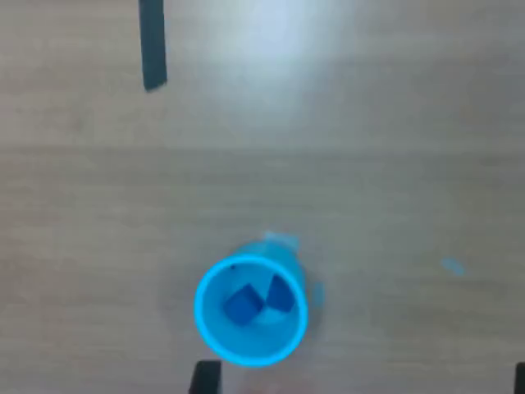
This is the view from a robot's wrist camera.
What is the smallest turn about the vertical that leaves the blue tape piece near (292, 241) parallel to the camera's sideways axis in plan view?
approximately 19°
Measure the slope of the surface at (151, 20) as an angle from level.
approximately 0°
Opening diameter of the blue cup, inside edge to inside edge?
approximately 9.3 centimetres
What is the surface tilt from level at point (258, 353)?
approximately 88°
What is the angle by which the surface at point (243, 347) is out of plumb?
approximately 1°
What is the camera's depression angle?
approximately 75°
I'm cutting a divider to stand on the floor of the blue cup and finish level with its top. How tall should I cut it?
approximately 7.2 centimetres
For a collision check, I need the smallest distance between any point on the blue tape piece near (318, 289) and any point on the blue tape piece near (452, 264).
approximately 11.0 centimetres
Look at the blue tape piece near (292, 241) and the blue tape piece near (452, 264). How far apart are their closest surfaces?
approximately 13.1 centimetres
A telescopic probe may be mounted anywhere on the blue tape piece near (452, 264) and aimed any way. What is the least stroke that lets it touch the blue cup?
approximately 12.3 centimetres
